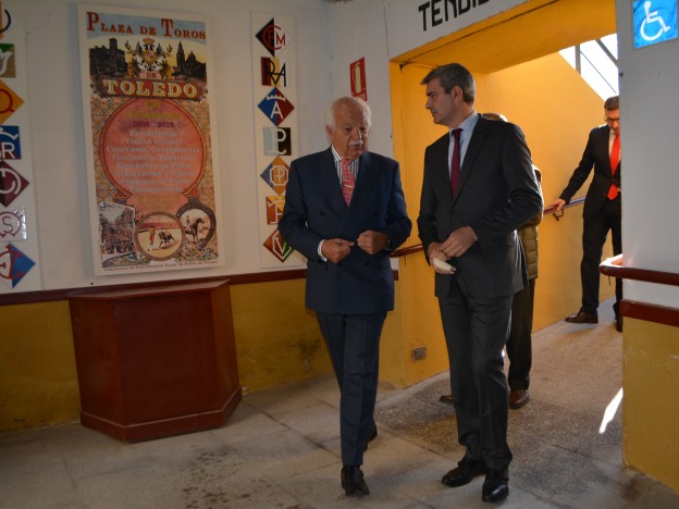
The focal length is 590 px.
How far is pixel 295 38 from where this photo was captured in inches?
190

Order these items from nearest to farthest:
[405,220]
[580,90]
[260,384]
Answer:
[405,220]
[260,384]
[580,90]

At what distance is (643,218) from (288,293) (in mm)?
2879

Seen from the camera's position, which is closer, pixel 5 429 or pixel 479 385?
pixel 479 385

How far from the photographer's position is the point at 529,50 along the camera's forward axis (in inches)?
163

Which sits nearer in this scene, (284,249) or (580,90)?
(284,249)

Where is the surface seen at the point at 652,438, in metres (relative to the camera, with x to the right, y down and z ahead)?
(1.44, 0.85, 2.66)

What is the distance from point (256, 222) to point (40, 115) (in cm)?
167

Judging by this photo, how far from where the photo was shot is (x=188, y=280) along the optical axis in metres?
4.42

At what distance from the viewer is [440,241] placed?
2870 mm

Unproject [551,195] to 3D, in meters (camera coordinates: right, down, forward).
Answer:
(1.97, -0.55, 5.40)

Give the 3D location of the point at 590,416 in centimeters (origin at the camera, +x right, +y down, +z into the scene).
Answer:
(149, 96, 346)

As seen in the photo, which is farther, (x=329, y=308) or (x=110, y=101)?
(x=110, y=101)

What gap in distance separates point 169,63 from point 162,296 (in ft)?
5.77

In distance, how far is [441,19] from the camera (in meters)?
3.78

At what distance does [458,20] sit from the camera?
362 cm

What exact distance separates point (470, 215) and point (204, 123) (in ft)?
8.32

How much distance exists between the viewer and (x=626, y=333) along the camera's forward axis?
2.75 metres

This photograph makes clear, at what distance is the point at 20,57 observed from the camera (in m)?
3.95

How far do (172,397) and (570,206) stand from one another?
398cm

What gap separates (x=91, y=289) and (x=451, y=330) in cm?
267

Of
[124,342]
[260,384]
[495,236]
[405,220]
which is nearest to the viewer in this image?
[495,236]

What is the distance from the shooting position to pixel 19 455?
11.8 ft
